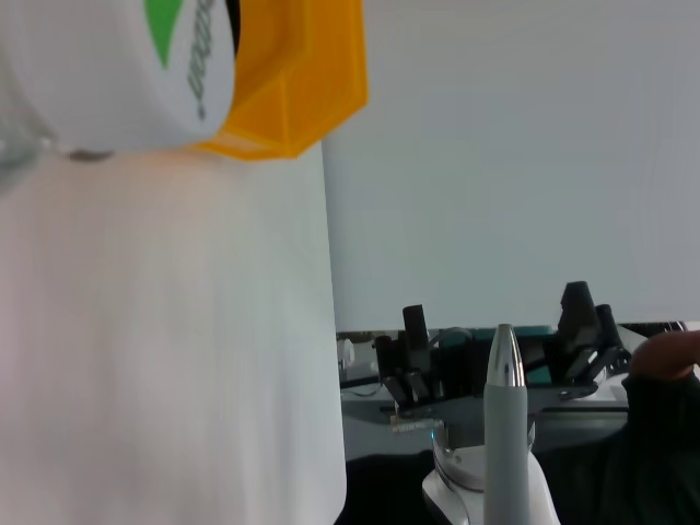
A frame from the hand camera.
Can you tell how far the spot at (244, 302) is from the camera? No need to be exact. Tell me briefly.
21 inches from the camera.
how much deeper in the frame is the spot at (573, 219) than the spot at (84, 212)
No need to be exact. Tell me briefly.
Roughly 15 inches.
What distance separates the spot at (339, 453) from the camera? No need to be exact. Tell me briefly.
Approximately 31 inches.
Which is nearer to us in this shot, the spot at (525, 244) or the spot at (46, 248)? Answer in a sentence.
The spot at (46, 248) is the nearer one.
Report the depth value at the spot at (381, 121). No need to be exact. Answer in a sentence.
It's roughly 31 inches from the lens.
